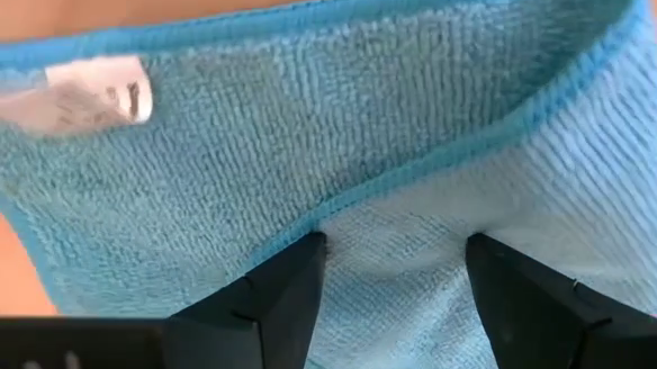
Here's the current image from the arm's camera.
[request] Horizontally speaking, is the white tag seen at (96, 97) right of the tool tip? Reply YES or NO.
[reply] NO.
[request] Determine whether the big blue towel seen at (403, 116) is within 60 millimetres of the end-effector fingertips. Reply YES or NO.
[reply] YES.
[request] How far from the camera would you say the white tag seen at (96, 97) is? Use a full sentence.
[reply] The white tag seen at (96, 97) sits 86 millimetres from the camera.
